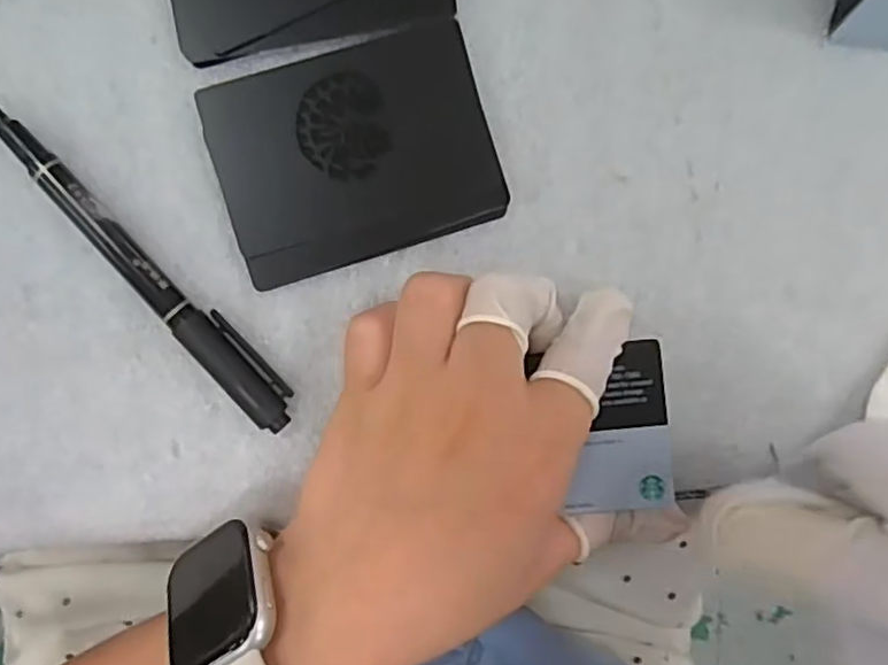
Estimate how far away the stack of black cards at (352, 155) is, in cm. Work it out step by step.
Opposite edges: (221, 195), (484, 113)
Actual span ≈ 8.7 cm
Apparent span = √((484 − 221)² + (195 − 113)²) = 275 px
Focal length ≈ 710 px
Depth = focal length × actual span / apparent span = 710 × 8.7 / 275 = 22.5 cm
